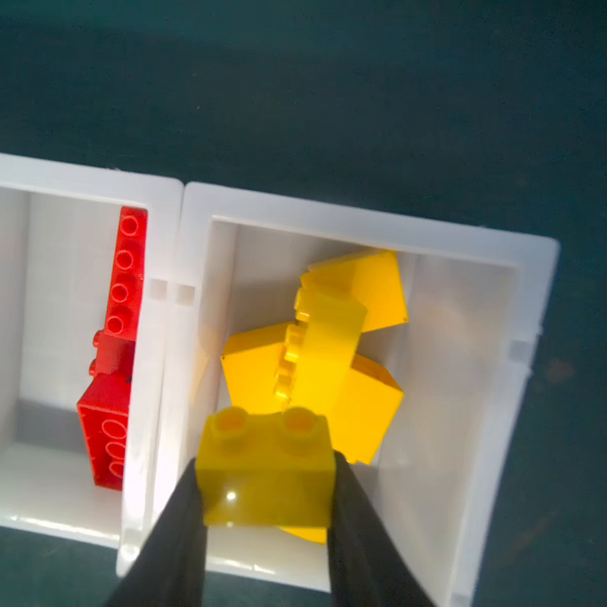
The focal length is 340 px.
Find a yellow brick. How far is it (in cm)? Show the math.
Pixel: (264, 462)
Edges: (195, 466), (335, 467)
Span in pixels = sqrt((335 - 195)^2 + (467 - 466)^2) = 140 px
True span ≈ 3.2 cm
Distance = focal length * true span / span in pixels = 340 * 3.2 / 140 = 7.8 cm
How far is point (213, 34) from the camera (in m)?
0.18
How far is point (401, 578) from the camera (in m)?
0.06
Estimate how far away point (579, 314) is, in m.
0.18
